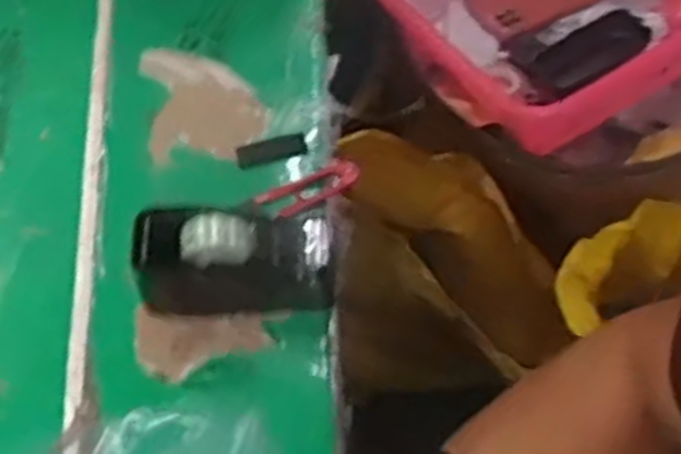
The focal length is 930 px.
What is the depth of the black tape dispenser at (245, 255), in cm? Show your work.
Endpoints: (131, 261), (332, 261)
Physical size ≈ 11.9 cm
Apparent size = 332 - 131 = 201 px
Distance = focal length * physical size / apparent size = 930 * 11.9 / 201 = 55.1 cm
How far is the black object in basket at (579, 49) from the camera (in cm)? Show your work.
Endpoints: (532, 85), (642, 20)
Physical size ≈ 11.6 cm
Apparent size = sqrt((642 - 532)^2 + (85 - 20)^2) = 128 px
Distance = focal length * physical size / apparent size = 930 * 11.6 / 128 = 84.3 cm
